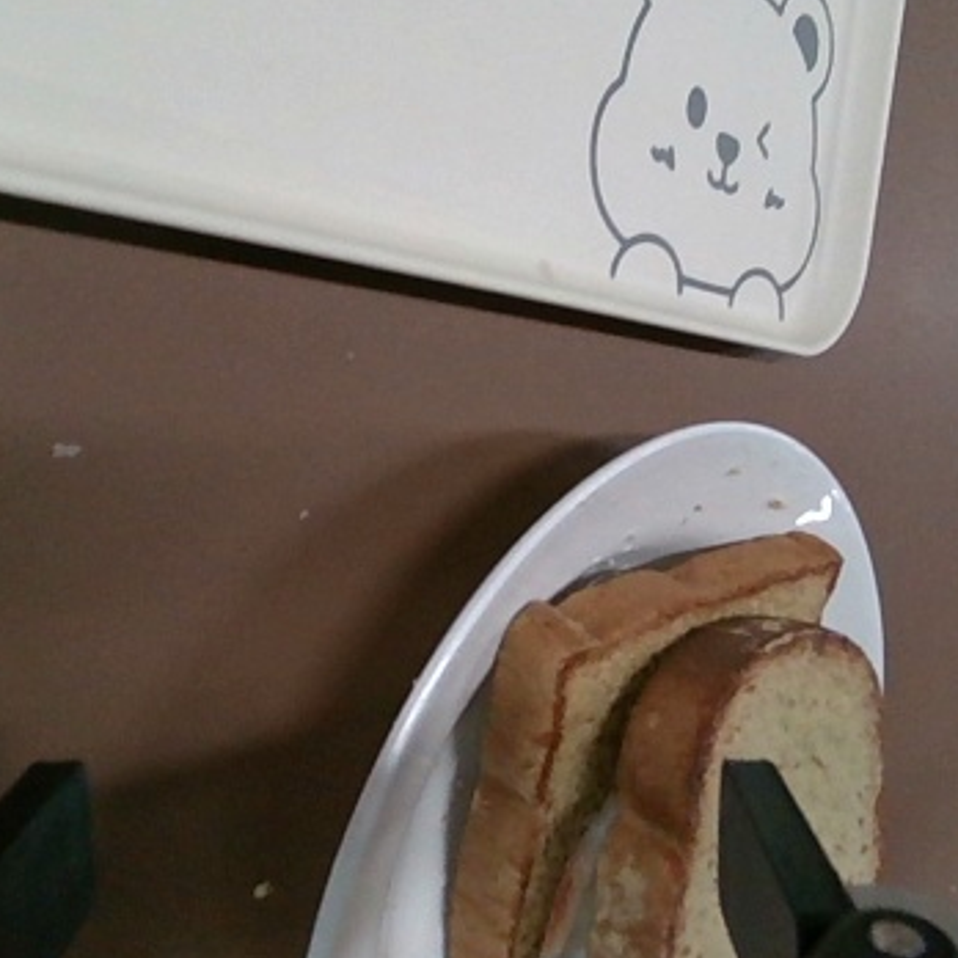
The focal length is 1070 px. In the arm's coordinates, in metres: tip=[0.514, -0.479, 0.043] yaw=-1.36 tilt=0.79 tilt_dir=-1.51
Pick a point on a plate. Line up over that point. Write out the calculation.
Plate: pixel (700, 485)
Going straight down, the gripper lands at: (228, 680)
Error right in the picture ≈ 0.114 m
Error up in the picture ≈ 0.018 m
Picture right, in the arm's axes = (cos(yaw), sin(yaw)) = (cos(-1.36), sin(-1.36)) = (0.209, -0.978)
Picture up, in the arm's axes = (-sin(yaw), cos(yaw)) = (0.978, 0.209)
Move = error right · picture right + error up · picture up = 0.114 · (0.209, -0.978) + 0.018 · (0.978, 0.209) = (0.041, -0.108) m
New position = tip + move = (0.514, -0.479) + (0.041, -0.108) = (0.555, -0.587) m
Distance to move = √(0.041² + (-0.108)²) = 0.116 m
Lined up already (within 0.02 m)? 0.116 ≥ 0.02, so no
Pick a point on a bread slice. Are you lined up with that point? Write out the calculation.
Bread slice: pixel (571, 659)
Going straight down, the gripper lands at: (228, 680)
Error right in the picture ≈ 0.053 m
Error up in the picture ≈ -0.001 m
Picture right, in the arm's axes = (cos(yaw), sin(yaw)) = (cos(-1.36), sin(-1.36)) = (0.209, -0.978)
Picture up, in the arm's axes = (-sin(yaw), cos(yaw)) = (0.978, 0.209)
Move = error right · picture right + error up · picture up = 0.053 · (0.209, -0.978) + (-0.001) · (0.978, 0.209) = (0.010, -0.052) m
New position = tip + move = (0.514, -0.479) + (0.010, -0.052) = (0.524, -0.531) m
Distance to move = √(0.010² + (-0.052)²) = 0.053 m
Lined up (within 0.02 m)? 0.053 ≥ 0.02, so no
